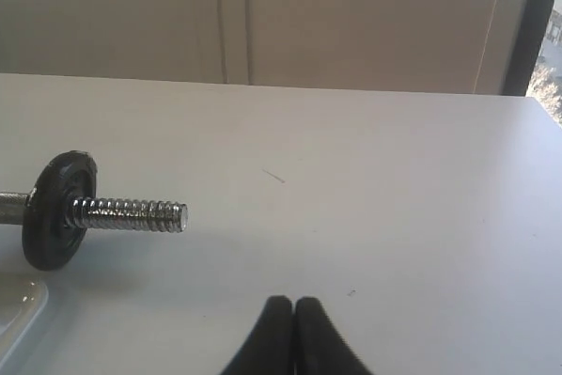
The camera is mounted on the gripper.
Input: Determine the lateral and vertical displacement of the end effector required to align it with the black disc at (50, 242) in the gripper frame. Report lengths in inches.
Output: left 6.1 inches, down 2.2 inches
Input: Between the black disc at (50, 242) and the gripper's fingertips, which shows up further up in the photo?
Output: the black disc at (50, 242)
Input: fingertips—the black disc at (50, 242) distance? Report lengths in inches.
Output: 9.6 inches
